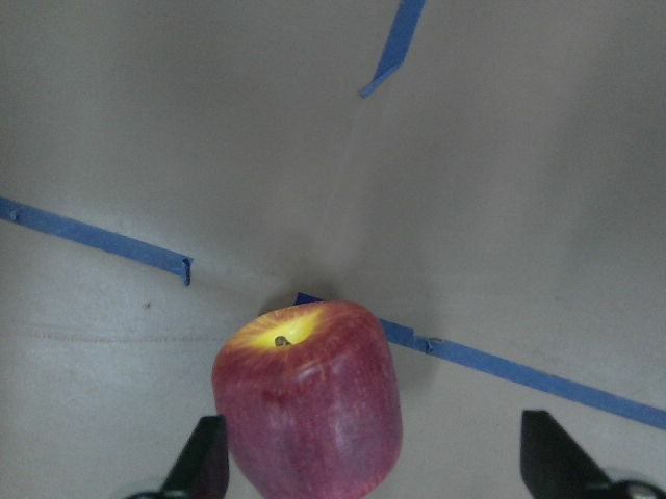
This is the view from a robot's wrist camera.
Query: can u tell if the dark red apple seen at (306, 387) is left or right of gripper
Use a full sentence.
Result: The lateral correction needed for the dark red apple seen at (306, 387) is to the left.
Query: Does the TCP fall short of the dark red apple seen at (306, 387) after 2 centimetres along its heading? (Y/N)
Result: N
